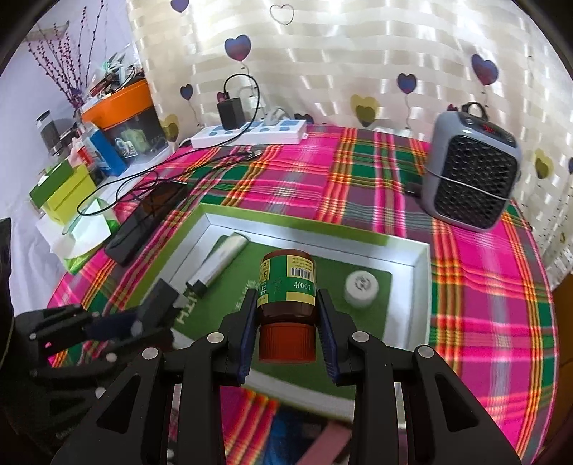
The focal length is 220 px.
Q1. Please tell me the depth of the spot at (253, 407) as seen from the camera. Measure in millimetres.
A1. approx. 129 mm

Q2. i need the depth for the spot at (169, 276)
Measure in millimetres.
A2. approx. 209 mm

Q3. Is the camera more than 100 mm away from the spot at (430, 239)?
A3. yes

Q4. the depth at the spot at (435, 172) in millimetres?
A4. approx. 182 mm

Q5. Could you work out the distance between the spot at (412, 176) and the spot at (435, 172) in millimetres?
A5. approx. 109 mm

Q6. Distance of the spot at (251, 87) from the lens in millimetres?
A6. approx. 408 mm

Q7. Between the spot at (387, 95) and the spot at (412, 176), which is at greater depth?
A7. the spot at (387, 95)

Q8. How far is the spot at (430, 239) from the spot at (387, 95) in millimetres?
A8. approx. 311 mm

